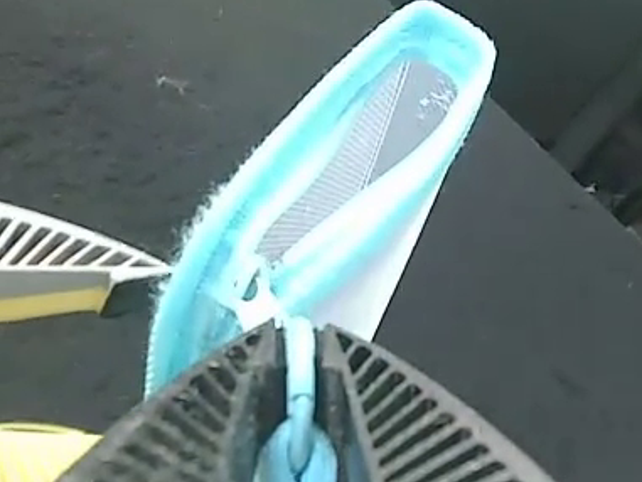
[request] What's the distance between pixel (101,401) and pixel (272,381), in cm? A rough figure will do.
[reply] 23 cm
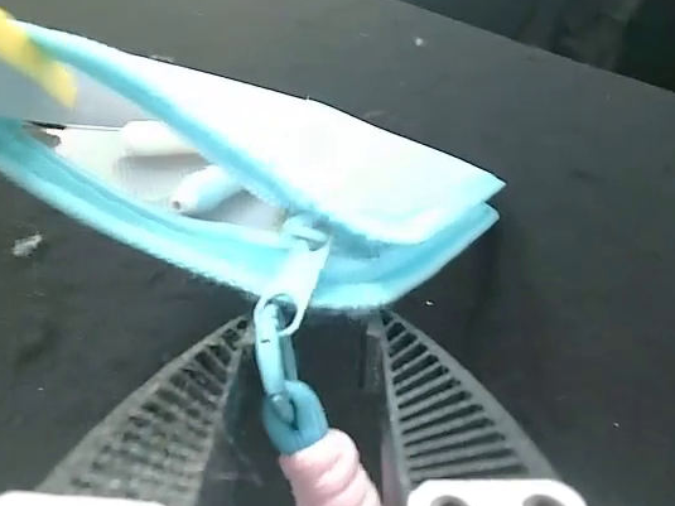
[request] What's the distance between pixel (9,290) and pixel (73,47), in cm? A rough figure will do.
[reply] 15 cm
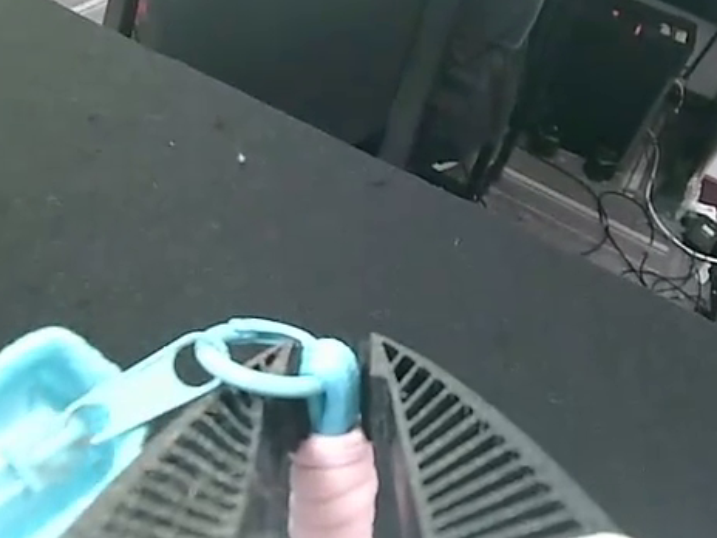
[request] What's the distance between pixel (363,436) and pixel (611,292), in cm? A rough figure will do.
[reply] 29 cm
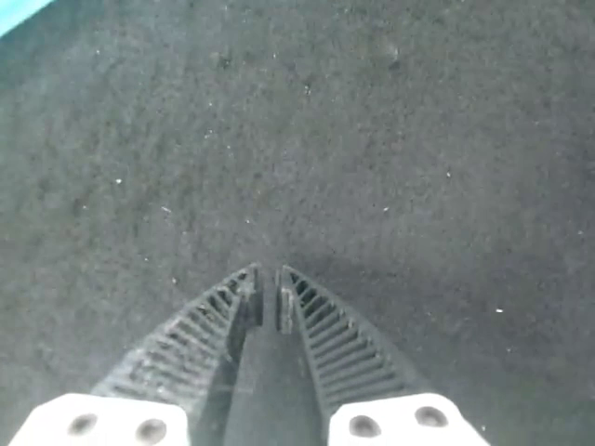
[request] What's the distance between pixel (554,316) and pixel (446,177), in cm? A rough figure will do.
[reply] 6 cm
